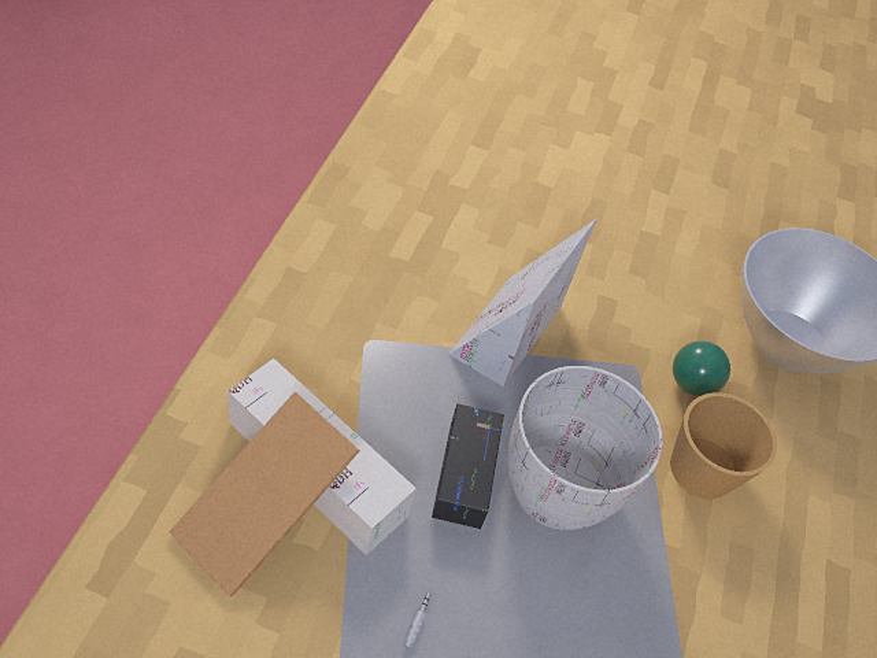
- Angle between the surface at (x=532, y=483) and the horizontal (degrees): 87
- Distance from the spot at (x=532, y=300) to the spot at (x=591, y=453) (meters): 0.12
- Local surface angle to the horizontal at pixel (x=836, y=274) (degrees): 63
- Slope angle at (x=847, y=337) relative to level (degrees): 55
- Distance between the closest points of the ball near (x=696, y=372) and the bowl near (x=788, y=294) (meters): 0.03
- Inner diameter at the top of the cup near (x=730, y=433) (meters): 0.06
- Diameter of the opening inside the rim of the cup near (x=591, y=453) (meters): 0.09
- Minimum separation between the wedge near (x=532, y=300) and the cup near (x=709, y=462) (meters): 0.12
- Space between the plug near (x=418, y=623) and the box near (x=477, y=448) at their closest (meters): 0.05
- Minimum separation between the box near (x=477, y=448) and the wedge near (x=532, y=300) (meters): 0.04
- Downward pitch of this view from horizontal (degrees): 52
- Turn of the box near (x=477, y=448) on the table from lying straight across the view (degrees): 80
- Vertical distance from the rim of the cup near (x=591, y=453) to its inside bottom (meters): 0.08
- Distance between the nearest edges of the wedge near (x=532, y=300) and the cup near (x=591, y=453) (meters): 0.04
